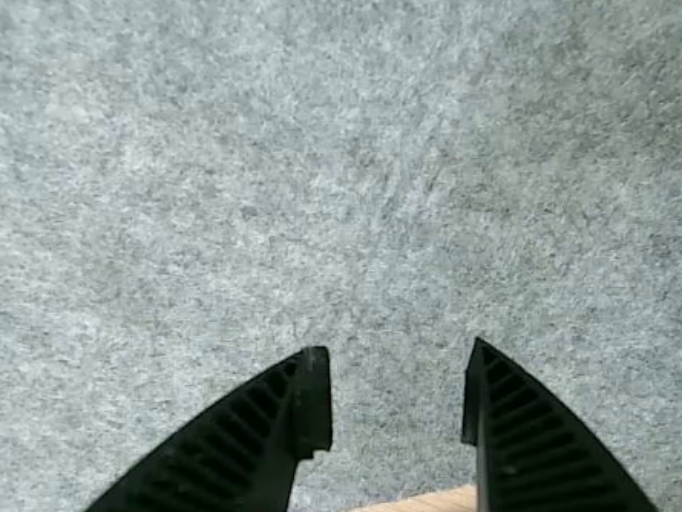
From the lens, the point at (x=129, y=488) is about 0.093 metres away.
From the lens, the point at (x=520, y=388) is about 0.112 metres away.
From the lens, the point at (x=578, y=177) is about 0.186 metres away.
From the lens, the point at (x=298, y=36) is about 0.170 metres away.
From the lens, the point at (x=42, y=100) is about 0.178 metres away.
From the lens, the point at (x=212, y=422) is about 0.108 metres away.
